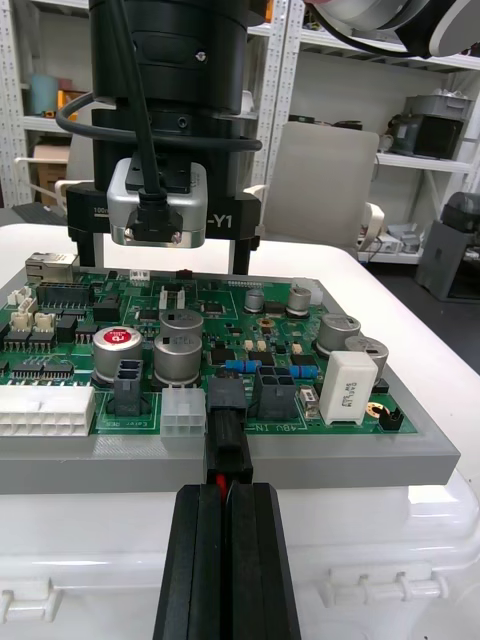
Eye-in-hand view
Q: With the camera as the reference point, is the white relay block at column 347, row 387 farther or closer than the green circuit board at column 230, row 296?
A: Closer
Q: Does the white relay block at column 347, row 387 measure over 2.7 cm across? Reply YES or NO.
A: NO
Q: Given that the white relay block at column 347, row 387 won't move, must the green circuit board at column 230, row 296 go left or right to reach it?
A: Right
